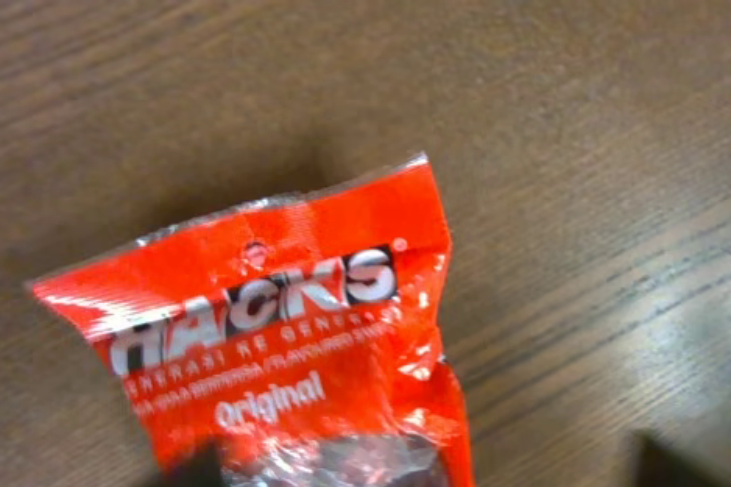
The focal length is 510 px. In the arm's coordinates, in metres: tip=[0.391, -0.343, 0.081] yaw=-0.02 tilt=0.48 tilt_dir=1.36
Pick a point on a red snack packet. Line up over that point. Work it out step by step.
Red snack packet: at (256, 317)
Going straight down, the gripper lands at: (414, 406)
Offset right in the image ≈ -0.043 m
Offset up in the image ≈ 0.024 m
Image right, in the arm's axes = (cos(yaw), sin(yaw)) = (cos(-0.02), sin(-0.02)) = (1.000, -0.020)
Image up, in the arm's axes = (-sin(yaw), cos(yaw)) = (0.020, 1.000)
Move = offset right * image right + offset up * image up = -0.043 * (1.000, -0.020) + 0.024 * (0.020, 1.000) = (-0.043, 0.025) m
Target = tip + move = (0.391, -0.343) + (-0.043, 0.025) = (0.348, -0.318) m
Length of the move = sqrt((-0.043)^2 + 0.025^2) = 0.050 m
Already lined up (within 0.02 m)? 0.050 >= 0.02, so no
